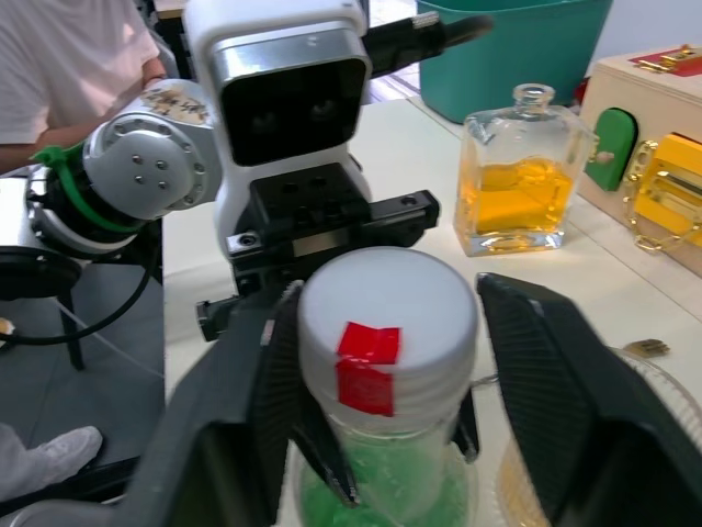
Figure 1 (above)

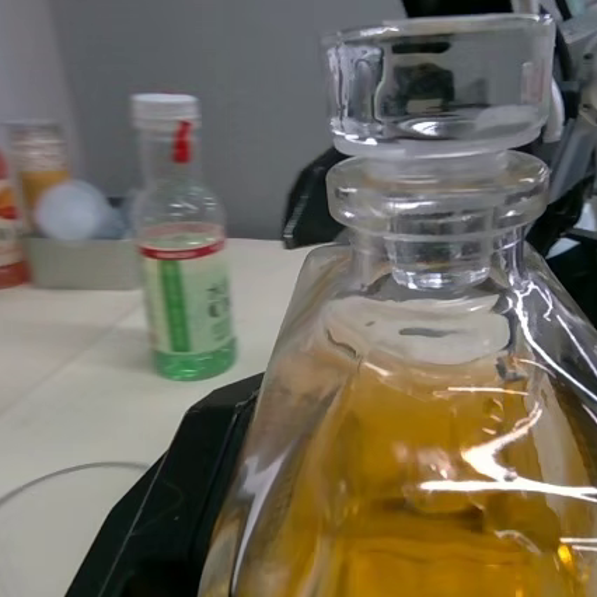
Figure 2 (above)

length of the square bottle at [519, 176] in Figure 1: 14 centimetres
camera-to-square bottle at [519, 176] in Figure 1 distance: 35 centimetres
